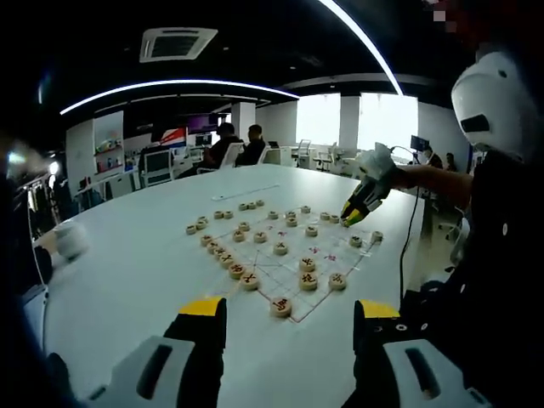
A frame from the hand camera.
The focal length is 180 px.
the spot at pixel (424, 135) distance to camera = 2.95 meters
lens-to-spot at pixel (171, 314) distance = 0.18 meters
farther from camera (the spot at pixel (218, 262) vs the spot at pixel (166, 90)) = the spot at pixel (166, 90)
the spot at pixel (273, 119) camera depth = 5.66 meters
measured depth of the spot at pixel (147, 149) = 1.86 meters
